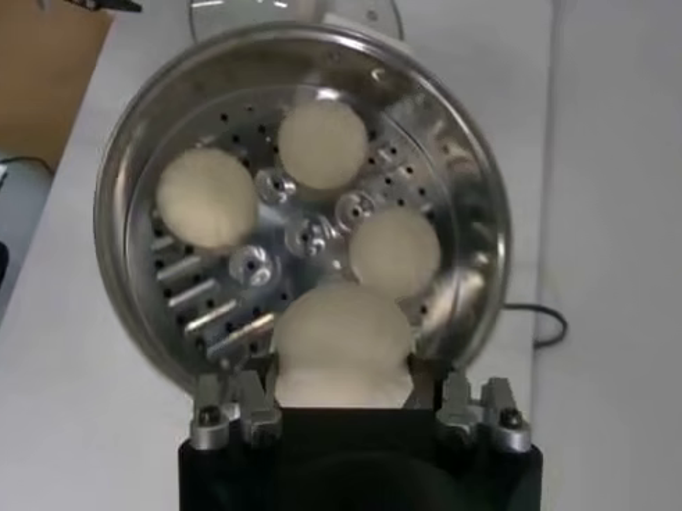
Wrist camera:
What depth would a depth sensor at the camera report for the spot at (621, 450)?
55.0 cm
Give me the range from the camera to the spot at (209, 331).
34.5 cm
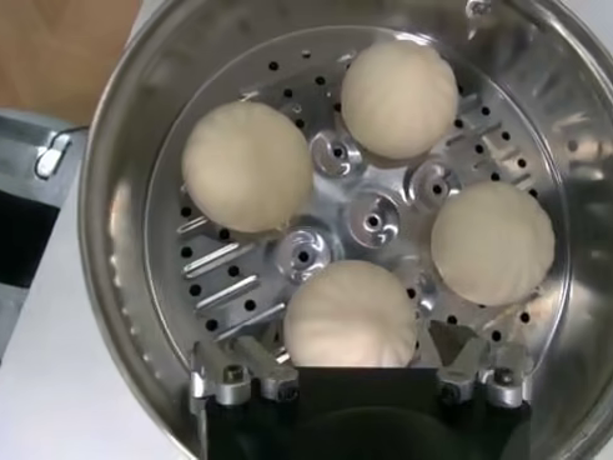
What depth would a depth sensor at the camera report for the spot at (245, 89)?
27.8 cm
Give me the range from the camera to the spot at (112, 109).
19.7 cm
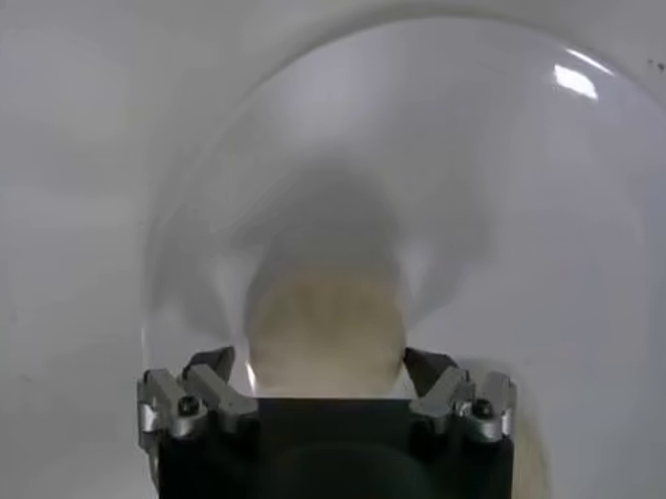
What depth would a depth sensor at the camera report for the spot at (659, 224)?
25.3 cm
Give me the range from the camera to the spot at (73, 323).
22.5 cm
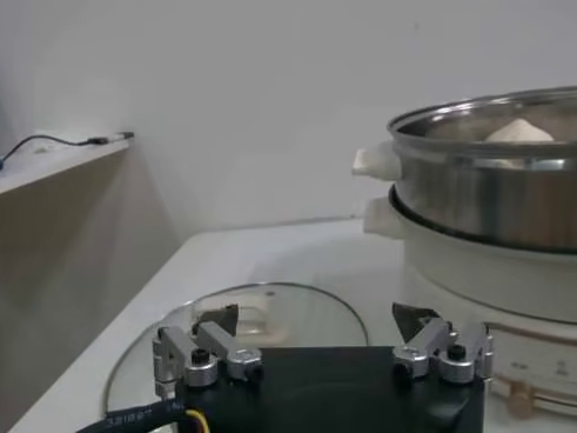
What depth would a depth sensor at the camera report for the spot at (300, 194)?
74.9 cm
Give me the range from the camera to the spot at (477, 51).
61.4 cm
